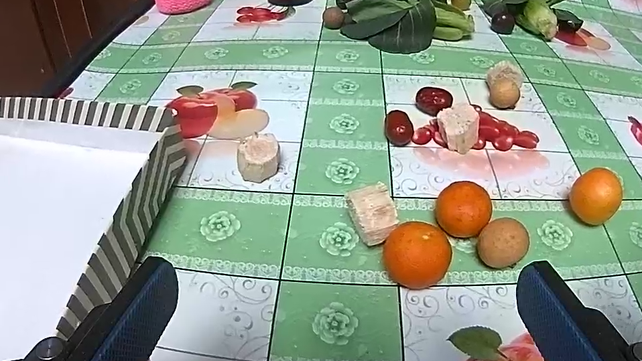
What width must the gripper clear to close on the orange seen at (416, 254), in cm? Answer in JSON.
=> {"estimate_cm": 3.2}
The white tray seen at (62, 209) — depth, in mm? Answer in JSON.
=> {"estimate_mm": 211}
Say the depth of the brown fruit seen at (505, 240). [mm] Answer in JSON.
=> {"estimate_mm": 190}
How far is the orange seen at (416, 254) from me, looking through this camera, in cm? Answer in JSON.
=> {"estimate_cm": 18.3}
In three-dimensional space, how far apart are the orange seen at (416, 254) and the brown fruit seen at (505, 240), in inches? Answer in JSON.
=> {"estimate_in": 1.9}
